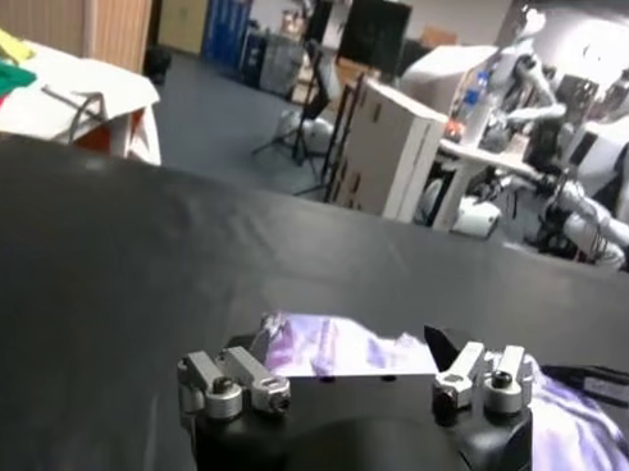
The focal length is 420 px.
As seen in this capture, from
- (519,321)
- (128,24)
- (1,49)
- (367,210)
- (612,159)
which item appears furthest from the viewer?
(128,24)

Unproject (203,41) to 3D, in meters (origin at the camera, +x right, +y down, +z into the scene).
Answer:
(-1.736, -3.029, 6.628)

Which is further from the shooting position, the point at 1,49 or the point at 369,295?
the point at 1,49

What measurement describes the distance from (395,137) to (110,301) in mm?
1209

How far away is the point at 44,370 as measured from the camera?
0.875 ft

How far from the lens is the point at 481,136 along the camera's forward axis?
4.713 feet

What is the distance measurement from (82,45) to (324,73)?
199.0 cm

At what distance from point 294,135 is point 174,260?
11.673 ft

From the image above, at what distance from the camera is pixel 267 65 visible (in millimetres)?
5953

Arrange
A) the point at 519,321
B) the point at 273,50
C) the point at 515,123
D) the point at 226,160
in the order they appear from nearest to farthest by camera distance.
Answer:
the point at 519,321 → the point at 515,123 → the point at 226,160 → the point at 273,50

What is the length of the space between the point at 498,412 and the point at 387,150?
1.352m

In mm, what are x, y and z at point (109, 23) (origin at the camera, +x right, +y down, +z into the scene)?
(-932, -964, 1943)

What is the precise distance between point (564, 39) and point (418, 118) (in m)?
5.633

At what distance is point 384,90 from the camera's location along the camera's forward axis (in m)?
1.678

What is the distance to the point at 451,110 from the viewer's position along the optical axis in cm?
236.9

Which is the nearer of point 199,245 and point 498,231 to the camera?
point 199,245

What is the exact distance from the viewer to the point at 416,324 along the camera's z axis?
420 millimetres

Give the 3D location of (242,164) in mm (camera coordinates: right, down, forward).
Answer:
(-518, -516, 3084)

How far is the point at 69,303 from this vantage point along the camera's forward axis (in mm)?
322

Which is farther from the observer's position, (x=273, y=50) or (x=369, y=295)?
(x=273, y=50)

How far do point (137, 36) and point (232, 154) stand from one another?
111.9cm

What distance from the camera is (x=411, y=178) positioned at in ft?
4.473

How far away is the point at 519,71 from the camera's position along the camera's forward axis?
2493mm
